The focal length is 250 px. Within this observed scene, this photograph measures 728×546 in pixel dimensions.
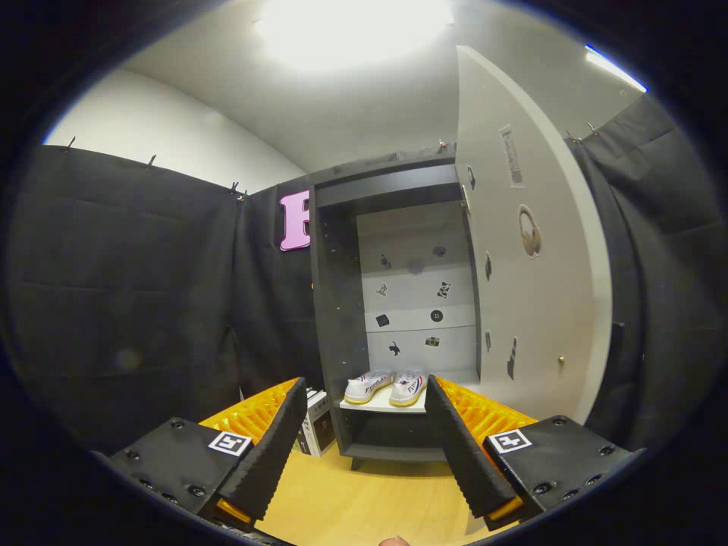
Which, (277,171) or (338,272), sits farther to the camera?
(277,171)

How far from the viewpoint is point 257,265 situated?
3.566 feet

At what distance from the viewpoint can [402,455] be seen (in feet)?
1.480

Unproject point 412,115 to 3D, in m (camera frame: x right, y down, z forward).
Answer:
(0.373, -1.457, 1.586)

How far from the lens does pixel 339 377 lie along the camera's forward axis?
535 millimetres

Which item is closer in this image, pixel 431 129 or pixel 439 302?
pixel 439 302

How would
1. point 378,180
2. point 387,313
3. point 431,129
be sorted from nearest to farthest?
point 378,180, point 387,313, point 431,129

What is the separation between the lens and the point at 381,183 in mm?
542

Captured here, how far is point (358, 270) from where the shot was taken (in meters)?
0.773

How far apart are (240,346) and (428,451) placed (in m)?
0.916

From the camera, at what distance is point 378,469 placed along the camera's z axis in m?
0.488

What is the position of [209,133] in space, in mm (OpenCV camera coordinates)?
(-1077, -1125, 1204)

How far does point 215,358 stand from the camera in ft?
2.842

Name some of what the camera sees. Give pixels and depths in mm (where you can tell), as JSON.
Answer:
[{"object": "small box", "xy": [316, 425], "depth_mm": 570}, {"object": "wooden floor", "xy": [364, 500]}, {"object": "tall dark shoe cabinet", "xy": [337, 303], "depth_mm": 608}]

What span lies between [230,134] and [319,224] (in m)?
1.639

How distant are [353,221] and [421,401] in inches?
25.01

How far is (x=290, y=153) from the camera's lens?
6.784 ft

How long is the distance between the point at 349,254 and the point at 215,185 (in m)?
0.983
